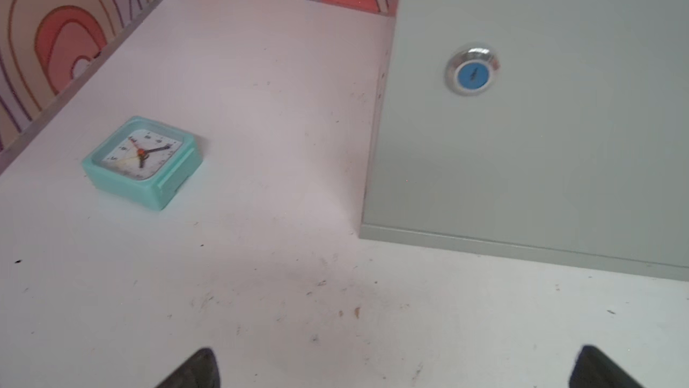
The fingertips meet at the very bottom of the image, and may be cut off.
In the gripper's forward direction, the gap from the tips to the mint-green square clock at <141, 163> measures 201 mm.
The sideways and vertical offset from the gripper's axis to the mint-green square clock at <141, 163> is 200 mm left and 41 mm down.
